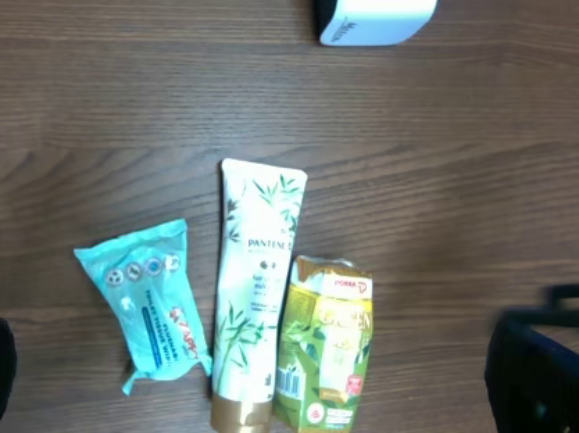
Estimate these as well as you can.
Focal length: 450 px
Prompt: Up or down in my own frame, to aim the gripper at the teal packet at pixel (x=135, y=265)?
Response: Shift down.

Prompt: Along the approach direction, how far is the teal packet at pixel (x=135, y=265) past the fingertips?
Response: Close to 20.9cm.

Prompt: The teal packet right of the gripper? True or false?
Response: false

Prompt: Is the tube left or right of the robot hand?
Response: Should be right.

